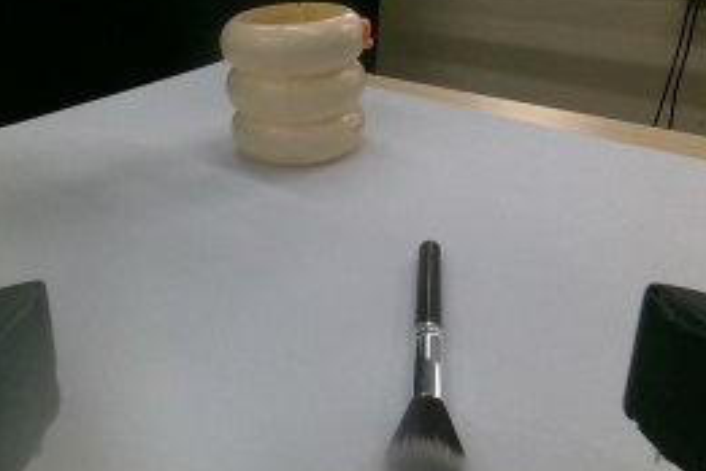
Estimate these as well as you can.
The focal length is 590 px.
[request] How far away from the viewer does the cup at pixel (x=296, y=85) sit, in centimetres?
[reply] It's roughly 39.4 centimetres from the lens.
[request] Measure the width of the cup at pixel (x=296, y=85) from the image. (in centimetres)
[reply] Maybe 9.6 centimetres.
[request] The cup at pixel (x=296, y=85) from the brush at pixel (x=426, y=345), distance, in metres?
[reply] Around 0.220 metres, point to point.
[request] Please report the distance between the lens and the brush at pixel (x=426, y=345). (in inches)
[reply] 9.6 inches or so.
